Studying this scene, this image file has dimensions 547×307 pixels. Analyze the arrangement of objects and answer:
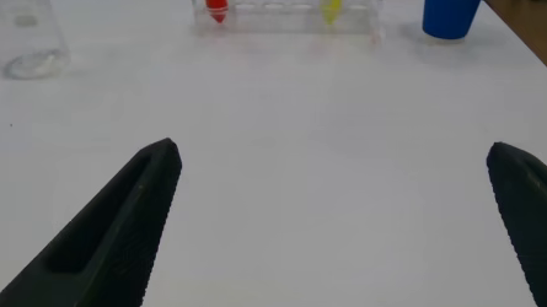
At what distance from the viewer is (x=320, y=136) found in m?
0.369

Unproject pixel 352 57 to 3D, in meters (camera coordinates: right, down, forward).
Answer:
(0.096, -0.117, 0.483)

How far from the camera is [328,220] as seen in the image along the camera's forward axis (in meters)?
0.292

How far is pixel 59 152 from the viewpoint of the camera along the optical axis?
14.34 inches

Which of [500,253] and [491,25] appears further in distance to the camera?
[491,25]

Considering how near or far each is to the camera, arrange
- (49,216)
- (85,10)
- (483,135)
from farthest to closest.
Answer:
(85,10) → (483,135) → (49,216)

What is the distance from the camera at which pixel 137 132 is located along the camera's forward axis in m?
0.383

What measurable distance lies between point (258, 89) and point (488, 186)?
0.805ft

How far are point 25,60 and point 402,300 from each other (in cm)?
44.6

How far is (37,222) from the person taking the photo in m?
0.303

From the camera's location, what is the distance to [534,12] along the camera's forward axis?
7.982ft

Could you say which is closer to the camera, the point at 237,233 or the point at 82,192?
the point at 237,233

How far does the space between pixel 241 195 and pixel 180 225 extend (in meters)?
0.051

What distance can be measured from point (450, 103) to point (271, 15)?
0.261 meters

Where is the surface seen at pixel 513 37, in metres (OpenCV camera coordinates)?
(0.317, -0.154, 0.507)

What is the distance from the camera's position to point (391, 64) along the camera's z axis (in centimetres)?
46.7

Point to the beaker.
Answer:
(9, 17)

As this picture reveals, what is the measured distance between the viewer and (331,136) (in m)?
0.368
